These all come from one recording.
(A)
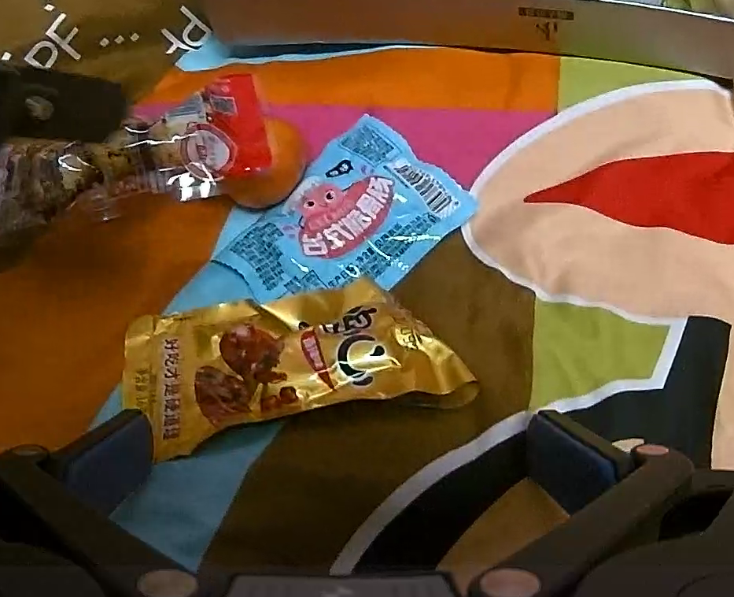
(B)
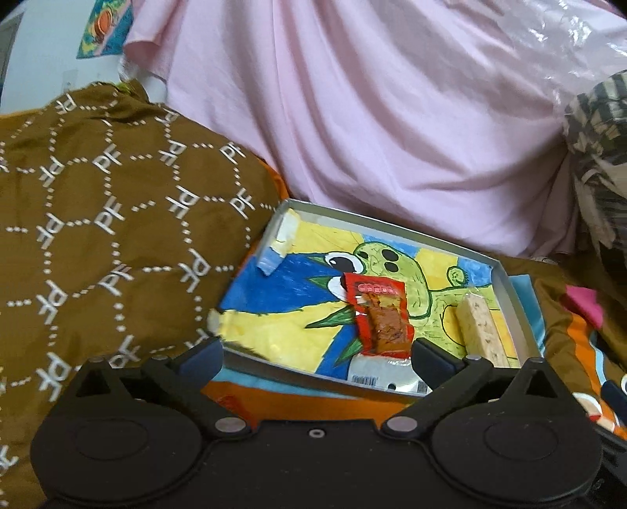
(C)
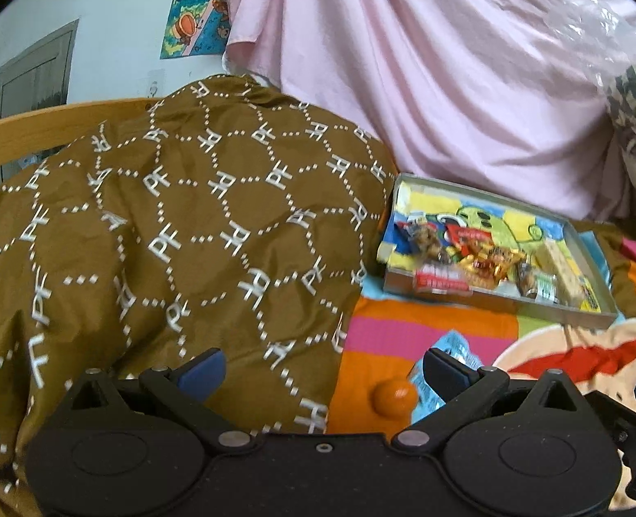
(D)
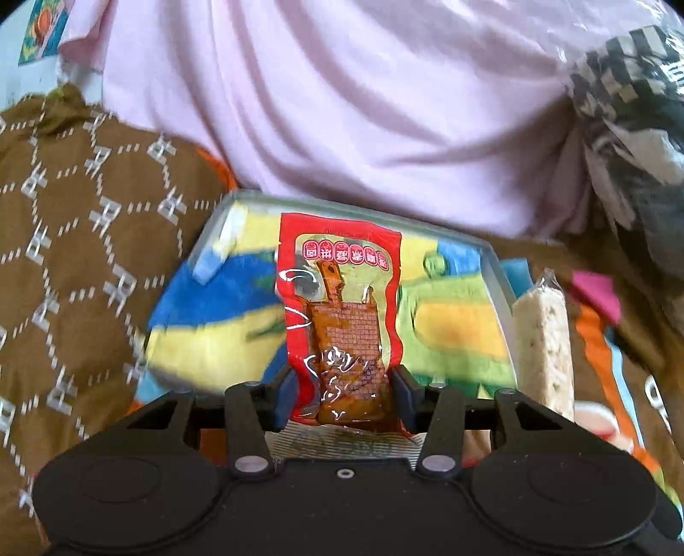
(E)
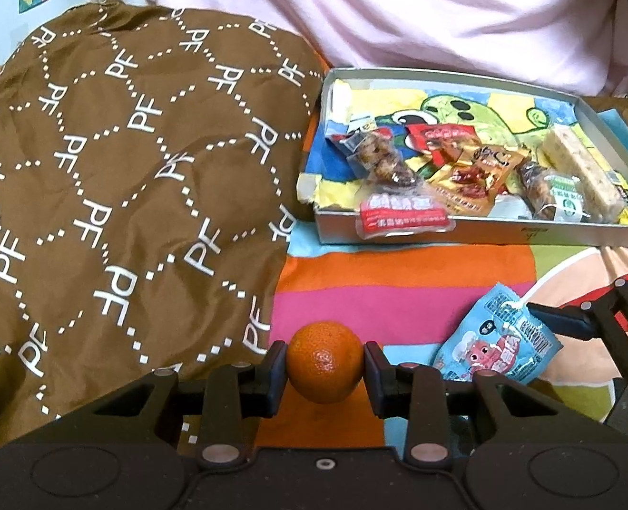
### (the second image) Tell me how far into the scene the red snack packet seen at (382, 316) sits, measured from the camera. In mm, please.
In camera coordinates, the red snack packet seen at (382, 316) has a depth of 290 mm.

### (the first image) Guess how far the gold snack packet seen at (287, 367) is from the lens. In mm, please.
The image puts the gold snack packet seen at (287, 367) at a depth of 167 mm.

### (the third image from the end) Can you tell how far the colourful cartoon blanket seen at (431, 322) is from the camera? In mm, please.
The colourful cartoon blanket seen at (431, 322) is at a depth of 302 mm.

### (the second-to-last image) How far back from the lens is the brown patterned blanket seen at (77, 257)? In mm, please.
Along the camera's viewing axis, the brown patterned blanket seen at (77, 257) is 195 mm out.

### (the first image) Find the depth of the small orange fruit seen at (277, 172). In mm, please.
Relative to the camera, the small orange fruit seen at (277, 172) sits at a depth of 212 mm.

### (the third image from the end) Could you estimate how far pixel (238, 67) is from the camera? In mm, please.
From where the picture was taken, pixel (238, 67) is about 557 mm away.

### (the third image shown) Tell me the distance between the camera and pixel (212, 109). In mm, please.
Pixel (212, 109) sits 351 mm from the camera.

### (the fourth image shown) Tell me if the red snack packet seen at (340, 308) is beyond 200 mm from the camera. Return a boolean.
False

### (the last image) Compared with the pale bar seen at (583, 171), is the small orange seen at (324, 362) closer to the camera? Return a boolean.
True

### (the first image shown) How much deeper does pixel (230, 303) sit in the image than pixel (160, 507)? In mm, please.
The distance from the camera to pixel (230, 303) exceeds that to pixel (160, 507) by 58 mm.

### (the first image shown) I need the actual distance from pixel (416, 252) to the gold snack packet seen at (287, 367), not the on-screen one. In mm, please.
Pixel (416, 252) and the gold snack packet seen at (287, 367) sit about 73 mm from each other.

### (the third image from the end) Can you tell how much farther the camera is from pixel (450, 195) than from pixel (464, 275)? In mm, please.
The difference in camera distance, pixel (450, 195) minus pixel (464, 275), is 176 mm.

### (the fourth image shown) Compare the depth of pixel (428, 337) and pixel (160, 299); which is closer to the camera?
Measured from the camera, the closer of pixel (428, 337) and pixel (160, 299) is pixel (160, 299).

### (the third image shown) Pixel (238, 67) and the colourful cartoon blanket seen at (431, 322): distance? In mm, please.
The real-world distance between pixel (238, 67) and the colourful cartoon blanket seen at (431, 322) is approximately 621 mm.

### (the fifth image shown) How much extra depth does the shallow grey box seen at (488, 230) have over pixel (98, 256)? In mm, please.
Taking pixel (98, 256) as the reference, the shallow grey box seen at (488, 230) is farther away by 34 mm.

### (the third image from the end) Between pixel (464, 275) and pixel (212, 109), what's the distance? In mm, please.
A string stretched from pixel (464, 275) to pixel (212, 109) would measure 372 mm.

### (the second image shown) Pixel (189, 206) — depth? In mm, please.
The distance between the lens and pixel (189, 206) is 255 mm.

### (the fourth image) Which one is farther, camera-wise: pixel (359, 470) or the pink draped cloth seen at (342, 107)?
Depth comparison of pixel (359, 470) and the pink draped cloth seen at (342, 107): the farther is the pink draped cloth seen at (342, 107).

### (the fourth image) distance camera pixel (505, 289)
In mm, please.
From the look of it, pixel (505, 289) is 354 mm from the camera.

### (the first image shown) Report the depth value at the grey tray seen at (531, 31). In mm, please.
The camera is separated from the grey tray seen at (531, 31) by 228 mm.

